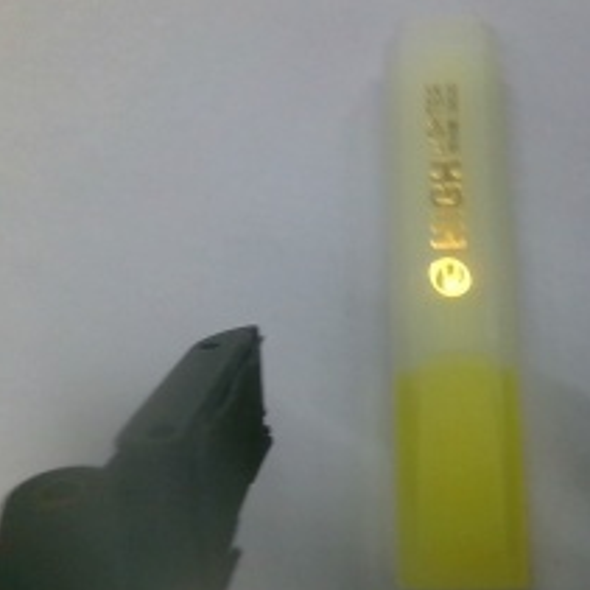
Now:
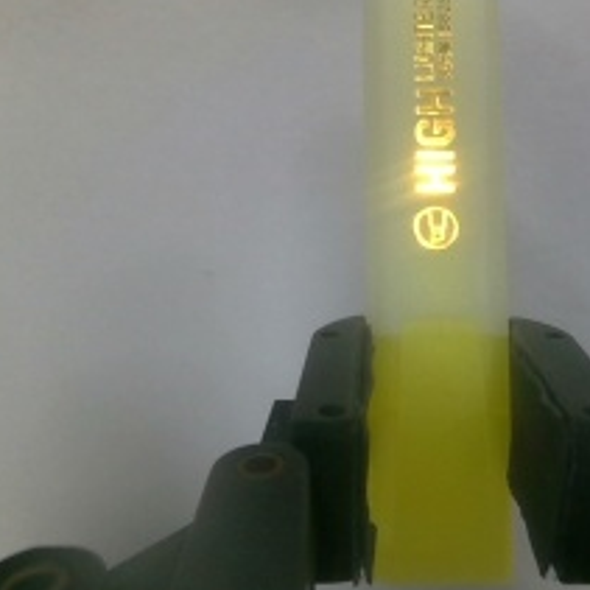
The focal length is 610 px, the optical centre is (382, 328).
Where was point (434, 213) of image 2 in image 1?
moved
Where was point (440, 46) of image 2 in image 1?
moved
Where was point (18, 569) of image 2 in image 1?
on the gripper
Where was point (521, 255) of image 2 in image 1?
[115, 54]
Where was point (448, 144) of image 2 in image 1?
moved
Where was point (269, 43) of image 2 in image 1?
out of view
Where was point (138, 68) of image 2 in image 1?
out of view
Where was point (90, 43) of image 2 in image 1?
out of view
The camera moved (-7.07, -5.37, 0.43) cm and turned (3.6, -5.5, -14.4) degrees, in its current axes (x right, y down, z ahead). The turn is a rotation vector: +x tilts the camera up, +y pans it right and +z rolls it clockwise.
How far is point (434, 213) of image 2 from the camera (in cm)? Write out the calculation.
Same point in image 1: it moved, so can't triangulate
Estimated depth ≈ 8.5 cm
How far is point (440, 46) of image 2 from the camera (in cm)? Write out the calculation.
Same point in image 1: it moved, so can't triangulate
Estimated depth ≈ 8.8 cm
